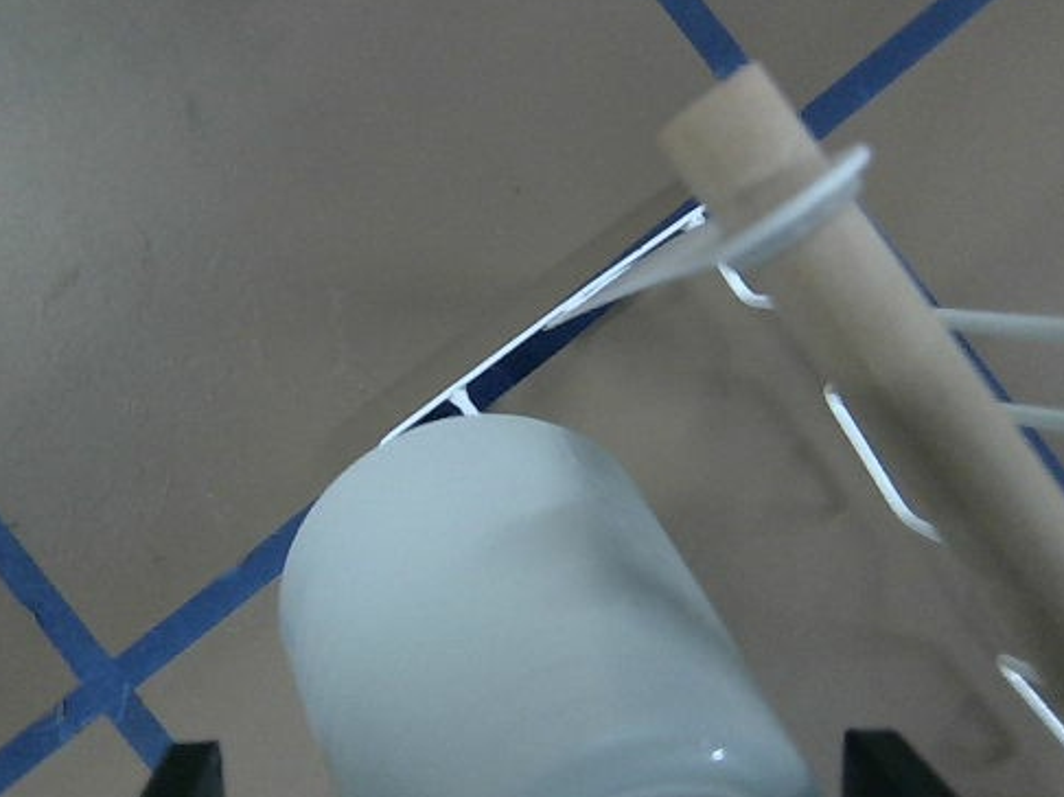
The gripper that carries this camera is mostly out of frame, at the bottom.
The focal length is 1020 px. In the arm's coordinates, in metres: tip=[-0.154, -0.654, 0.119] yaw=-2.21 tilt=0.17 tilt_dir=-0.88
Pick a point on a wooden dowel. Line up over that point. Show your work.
Wooden dowel: at (885, 393)
Where the gripper would land: (525, 758)
Offset right in the image ≈ 0.034 m
Offset up in the image ≈ 0.054 m
Image right, in the arm's axes = (cos(yaw), sin(yaw)) = (cos(-2.21), sin(-2.21)) = (-0.597, -0.803)
Image up, in the arm's axes = (-sin(yaw), cos(yaw)) = (0.803, -0.597)
Move = offset right · image right + offset up · image up = 0.034 · (-0.597, -0.803) + 0.054 · (0.803, -0.597) = (0.023, -0.060) m
Goal = tip + move = (-0.154, -0.654) + (0.023, -0.060) = (-0.131, -0.714) m
Distance to move = √(0.023² + (-0.060)²) = 0.064 m
Lined up to begin with (within 0.02 m)? 0.064 ≥ 0.02, so no
